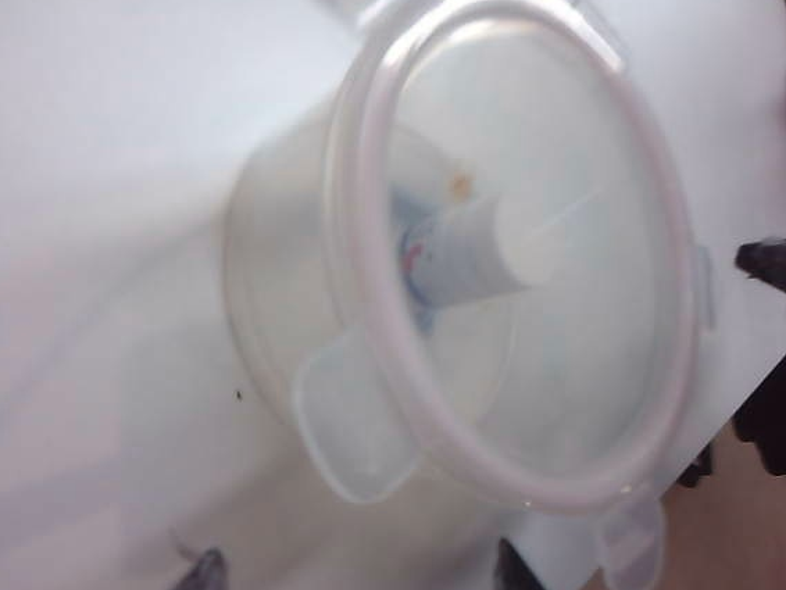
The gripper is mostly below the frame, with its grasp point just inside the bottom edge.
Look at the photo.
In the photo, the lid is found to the right of the gripper.
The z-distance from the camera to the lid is 29.8 centimeters.
